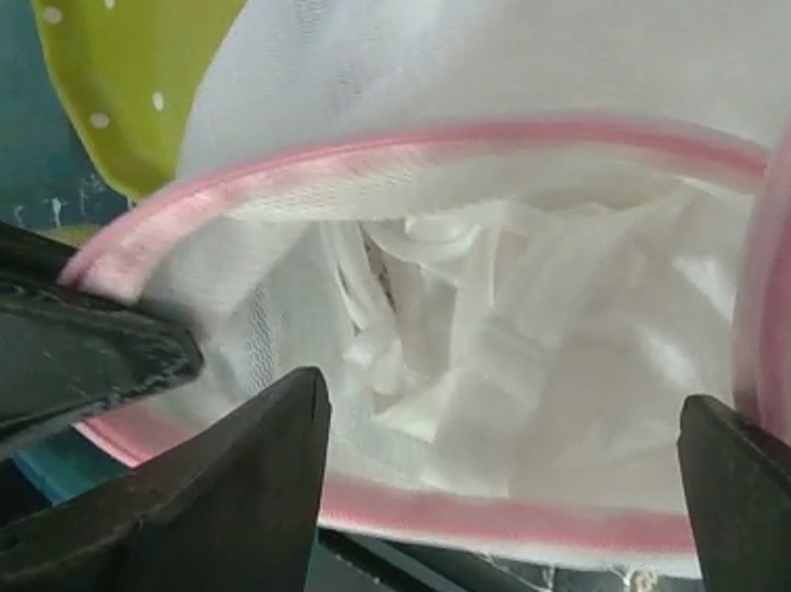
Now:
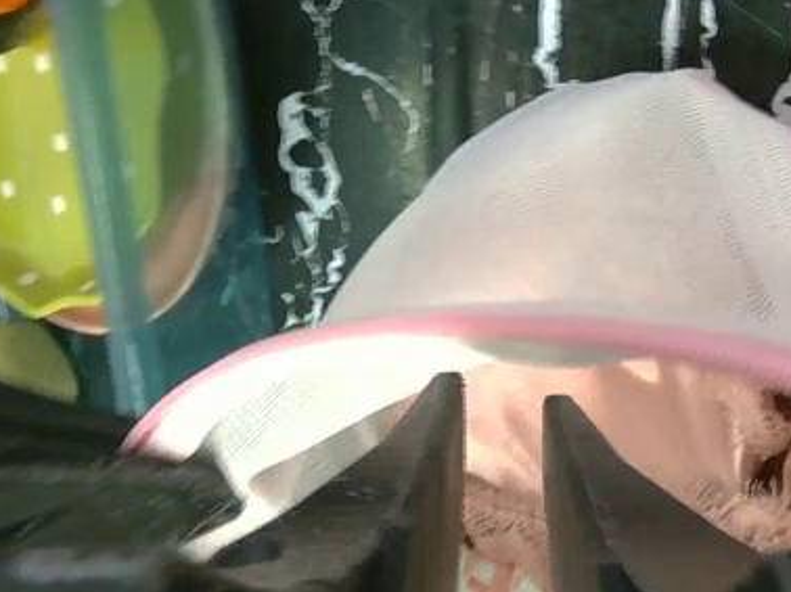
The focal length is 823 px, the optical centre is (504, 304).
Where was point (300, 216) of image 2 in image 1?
hidden
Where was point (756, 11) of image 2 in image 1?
out of view
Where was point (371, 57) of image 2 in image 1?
hidden
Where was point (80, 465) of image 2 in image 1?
moved
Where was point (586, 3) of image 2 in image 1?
out of view
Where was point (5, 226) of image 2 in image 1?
[150, 137]
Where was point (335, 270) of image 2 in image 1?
hidden
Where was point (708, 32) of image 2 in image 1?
out of view
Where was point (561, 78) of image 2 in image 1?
hidden
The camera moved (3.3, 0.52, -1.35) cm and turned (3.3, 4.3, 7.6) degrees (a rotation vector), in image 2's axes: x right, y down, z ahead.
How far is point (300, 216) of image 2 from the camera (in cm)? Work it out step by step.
In image 1: hidden, so can't triangulate
Depth by eye ≈ 29.9 cm
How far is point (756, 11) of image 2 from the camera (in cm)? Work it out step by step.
In image 1: out of view, so can't triangulate
Depth by eye ≈ 20.3 cm
